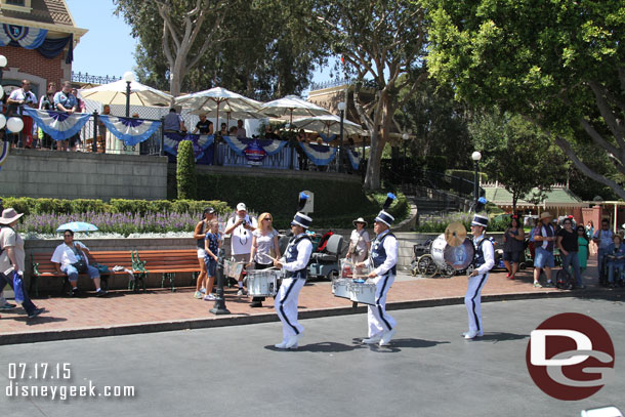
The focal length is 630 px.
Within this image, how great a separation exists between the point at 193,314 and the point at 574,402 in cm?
666

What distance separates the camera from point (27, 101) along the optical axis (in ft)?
57.1

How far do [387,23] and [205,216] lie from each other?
17394 millimetres

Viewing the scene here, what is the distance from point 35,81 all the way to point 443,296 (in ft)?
57.4

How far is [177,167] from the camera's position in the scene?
1923 centimetres

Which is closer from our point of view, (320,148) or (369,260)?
(369,260)

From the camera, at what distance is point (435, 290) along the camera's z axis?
15.3 metres

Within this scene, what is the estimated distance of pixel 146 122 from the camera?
18484mm

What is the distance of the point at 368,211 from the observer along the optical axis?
85.7 ft

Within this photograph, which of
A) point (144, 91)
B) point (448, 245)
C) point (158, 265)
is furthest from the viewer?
point (144, 91)

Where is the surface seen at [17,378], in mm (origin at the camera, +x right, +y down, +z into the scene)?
(-3317, 1915, 7086)

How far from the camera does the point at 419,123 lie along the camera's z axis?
4947 centimetres

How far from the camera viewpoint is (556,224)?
1927 cm

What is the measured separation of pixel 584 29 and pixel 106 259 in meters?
12.4

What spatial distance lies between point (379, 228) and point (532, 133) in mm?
25280

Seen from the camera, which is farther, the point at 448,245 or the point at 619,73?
the point at 619,73

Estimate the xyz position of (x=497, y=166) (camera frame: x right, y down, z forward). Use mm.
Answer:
(8896, -2021, 30266)

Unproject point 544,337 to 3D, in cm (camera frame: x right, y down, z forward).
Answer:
(324, 180, 878)

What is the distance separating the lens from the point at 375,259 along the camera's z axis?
9406 mm

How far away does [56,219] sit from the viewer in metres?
14.2

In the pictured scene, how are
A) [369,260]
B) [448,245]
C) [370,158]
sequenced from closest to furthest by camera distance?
[369,260]
[448,245]
[370,158]

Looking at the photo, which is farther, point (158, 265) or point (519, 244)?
point (519, 244)

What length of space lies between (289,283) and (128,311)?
3733mm
